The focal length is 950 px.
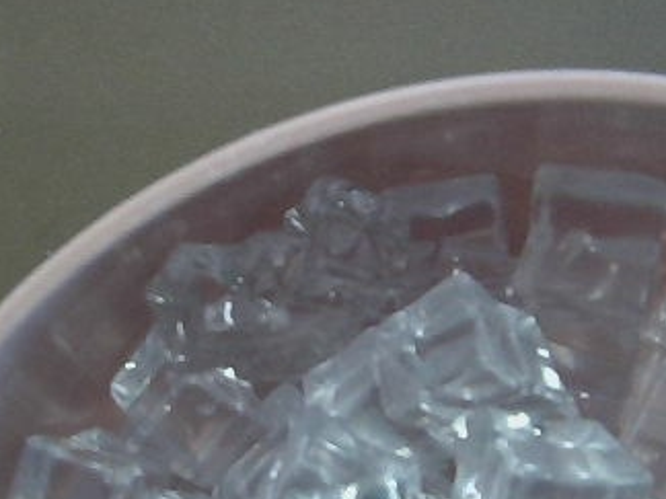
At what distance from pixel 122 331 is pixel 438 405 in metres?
0.059

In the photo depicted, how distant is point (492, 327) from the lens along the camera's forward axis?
168 millimetres

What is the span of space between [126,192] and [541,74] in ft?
0.399

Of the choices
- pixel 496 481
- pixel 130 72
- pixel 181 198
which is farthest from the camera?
pixel 130 72

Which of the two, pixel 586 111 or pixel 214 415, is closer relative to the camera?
pixel 586 111

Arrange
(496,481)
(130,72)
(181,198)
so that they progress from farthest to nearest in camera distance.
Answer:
(130,72) → (496,481) → (181,198)

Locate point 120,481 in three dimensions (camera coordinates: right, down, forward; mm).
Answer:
(-39, 43, 172)

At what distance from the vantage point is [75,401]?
175 millimetres

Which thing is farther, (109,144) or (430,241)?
(109,144)

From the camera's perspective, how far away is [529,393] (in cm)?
16.7

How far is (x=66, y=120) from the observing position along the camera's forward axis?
21.2 centimetres

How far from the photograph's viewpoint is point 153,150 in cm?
21.5

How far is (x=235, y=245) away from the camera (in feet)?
0.544

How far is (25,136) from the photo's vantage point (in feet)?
0.697

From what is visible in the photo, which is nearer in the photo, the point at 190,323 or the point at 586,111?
the point at 586,111

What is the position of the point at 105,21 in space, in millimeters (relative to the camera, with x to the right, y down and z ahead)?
(-50, -51, 210)

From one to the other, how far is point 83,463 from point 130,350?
0.89 inches

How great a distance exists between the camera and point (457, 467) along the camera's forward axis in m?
0.165

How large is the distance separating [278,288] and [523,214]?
0.150ft

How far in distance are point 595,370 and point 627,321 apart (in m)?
0.010

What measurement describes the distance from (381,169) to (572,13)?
7.8 centimetres

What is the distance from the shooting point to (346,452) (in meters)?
0.167

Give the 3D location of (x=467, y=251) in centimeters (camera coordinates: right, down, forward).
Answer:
(2.4, 0.0, 17.4)
